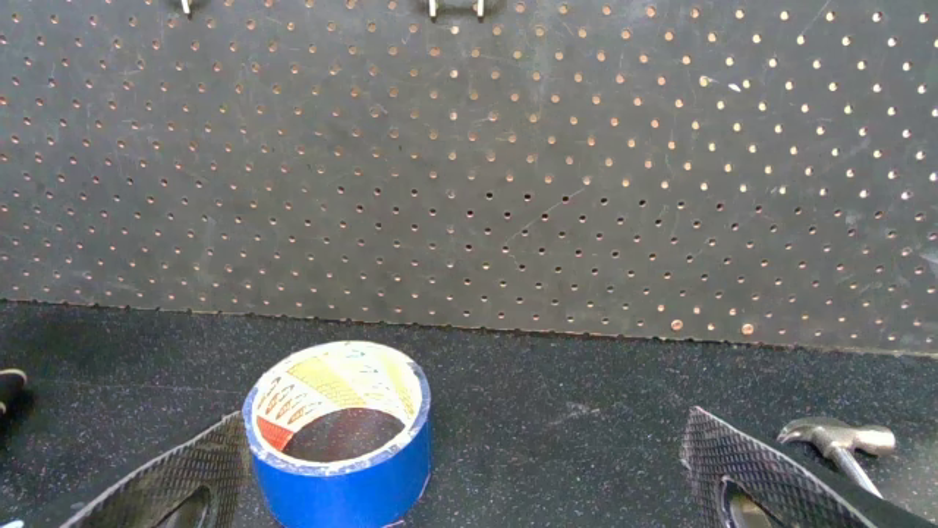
Query: Someone behind the camera is looking at the blue tape roll at 359,492. Which way should they turn their head to see the hammer at 836,437, right or left?
Result: right
Query: An arrow in the image starts at the blue tape roll at 359,492 and ends at the hammer at 836,437. Ignoring vertical movement, which way does it point, right or left?
Result: right
